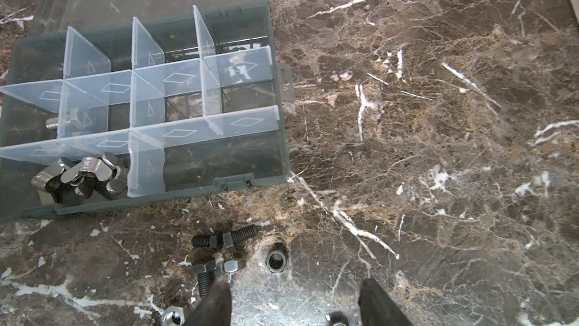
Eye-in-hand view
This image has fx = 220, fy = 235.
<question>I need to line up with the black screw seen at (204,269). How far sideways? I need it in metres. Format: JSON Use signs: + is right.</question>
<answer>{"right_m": -0.092}</answer>
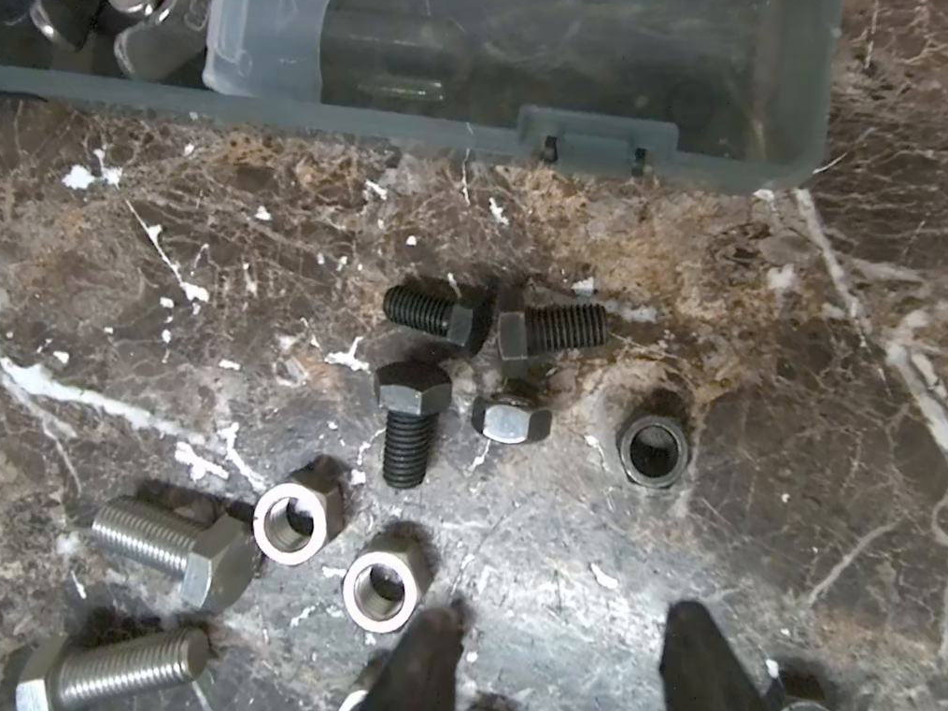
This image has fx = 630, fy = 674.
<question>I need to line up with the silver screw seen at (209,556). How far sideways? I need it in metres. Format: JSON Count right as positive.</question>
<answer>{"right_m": -0.104}</answer>
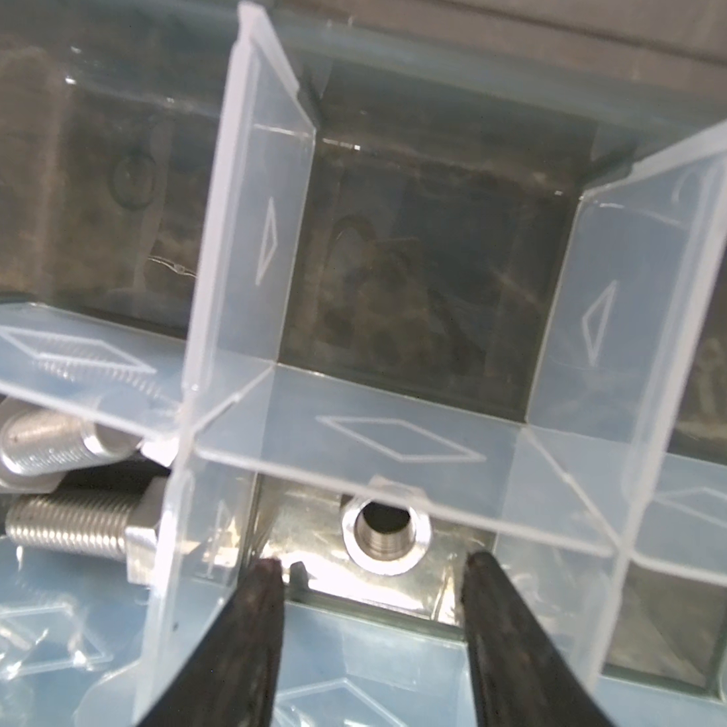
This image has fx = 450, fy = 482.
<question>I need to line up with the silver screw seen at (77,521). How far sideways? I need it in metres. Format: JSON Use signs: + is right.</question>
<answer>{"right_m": -0.079}</answer>
